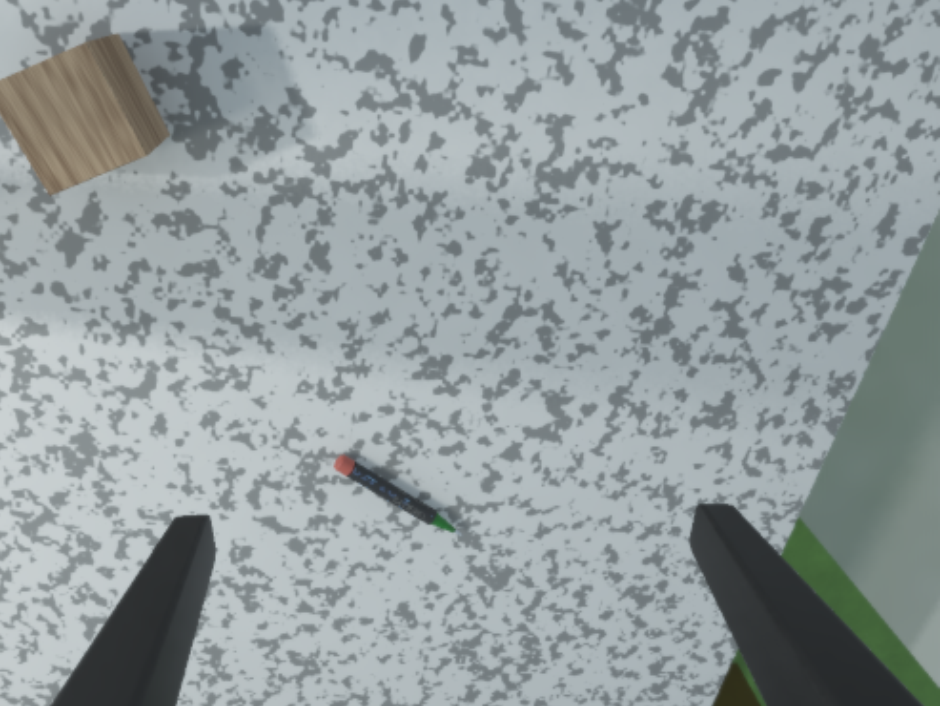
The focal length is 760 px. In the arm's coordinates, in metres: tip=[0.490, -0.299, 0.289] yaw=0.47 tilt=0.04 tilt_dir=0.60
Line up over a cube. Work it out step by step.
Cube: pixel (81, 113)
Where the gripper would land: (392, 193)
Gap right in the image ≈ -0.116 m
Gap up in the image ≈ 0.043 m
Image right, in the arm's axes = (cos(yaw), sin(yaw)) = (cos(0.47), sin(0.47)) = (0.892, 0.453)
Image up, in the arm's axes = (-sin(yaw), cos(yaw)) = (-0.453, 0.892)
Move = gap right × image right + gap up × image up = -0.116 × (0.892, 0.453) + 0.043 × (-0.453, 0.892) = (-0.123, -0.014) m
Goal = tip + move = (0.490, -0.299) + (-0.123, -0.014) = (0.367, -0.313) m
Length of the move = √((-0.123)² + (-0.014)²) = 0.124 m
Lined up before moving (within 0.02 m)? 0.124 ≥ 0.02, so no
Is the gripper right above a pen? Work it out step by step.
Pen: pixel (391, 493)
Where the gripper would land: (392, 193)
Gap right in the image ≈ -0.003 m
Gap up in the image ≈ -0.161 m
Image right, in the arm's axes = (cos(yaw), sin(yaw)) = (cos(0.47), sin(0.47)) = (0.892, 0.453)
Image up, in the arm's axes = (-sin(yaw), cos(yaw)) = (-0.453, 0.892)
Move = gap right × image right + gap up × image up = -0.003 × (0.892, 0.453) + (-0.161) × (-0.453, 0.892) = (0.070, -0.145) m
Goal = tip + move = (0.490, -0.299) + (0.070, -0.145) = (0.560, -0.444) m
Length of the move = √(0.070² + (-0.145)²) = 0.161 m
Lined up (within 0.02 m)? 0.161 ≥ 0.02, so no
